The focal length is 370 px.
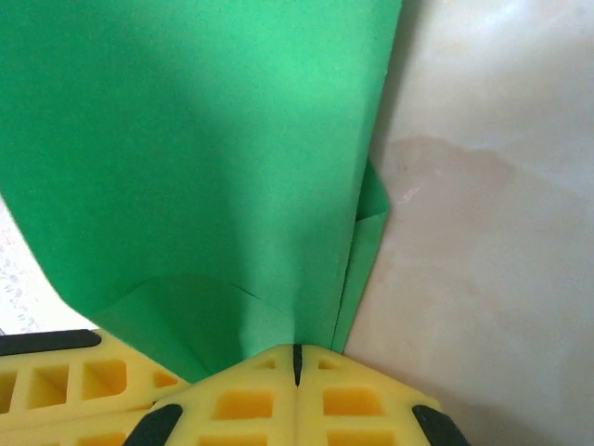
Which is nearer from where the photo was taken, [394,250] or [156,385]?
[394,250]

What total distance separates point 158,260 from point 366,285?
44 millimetres

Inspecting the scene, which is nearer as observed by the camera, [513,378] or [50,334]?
[513,378]

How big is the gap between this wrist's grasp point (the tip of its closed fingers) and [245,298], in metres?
0.024

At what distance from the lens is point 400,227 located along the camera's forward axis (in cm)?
6.5

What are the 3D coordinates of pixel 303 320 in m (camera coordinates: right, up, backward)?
(0.001, -0.021, -0.084)

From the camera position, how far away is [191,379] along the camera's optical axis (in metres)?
0.096

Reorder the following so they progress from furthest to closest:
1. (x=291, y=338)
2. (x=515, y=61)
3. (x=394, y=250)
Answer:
(x=291, y=338) > (x=394, y=250) > (x=515, y=61)

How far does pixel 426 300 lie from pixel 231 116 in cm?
4.9

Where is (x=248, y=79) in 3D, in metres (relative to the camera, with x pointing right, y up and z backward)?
(-0.008, 0.025, -0.061)

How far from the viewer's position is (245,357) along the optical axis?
9.7 cm

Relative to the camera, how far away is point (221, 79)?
0.203 ft

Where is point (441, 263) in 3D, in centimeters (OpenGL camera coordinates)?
(2.5, -0.6, -6.2)

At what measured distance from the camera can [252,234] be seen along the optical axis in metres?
0.076

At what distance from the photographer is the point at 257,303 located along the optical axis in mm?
86

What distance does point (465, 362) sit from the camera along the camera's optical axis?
2.58 inches

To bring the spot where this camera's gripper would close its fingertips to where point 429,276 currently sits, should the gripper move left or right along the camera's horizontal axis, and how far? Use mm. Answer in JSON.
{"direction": "right", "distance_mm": 23}

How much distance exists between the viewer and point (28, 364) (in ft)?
0.293

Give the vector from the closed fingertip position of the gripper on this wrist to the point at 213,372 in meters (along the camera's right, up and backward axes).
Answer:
(-0.023, -0.004, -0.005)

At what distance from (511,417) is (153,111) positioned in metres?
0.083

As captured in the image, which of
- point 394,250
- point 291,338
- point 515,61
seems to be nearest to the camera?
point 515,61

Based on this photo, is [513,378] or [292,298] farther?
[292,298]

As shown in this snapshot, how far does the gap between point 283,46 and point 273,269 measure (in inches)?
1.72

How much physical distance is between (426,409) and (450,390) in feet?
0.038

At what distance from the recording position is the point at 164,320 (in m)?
0.085
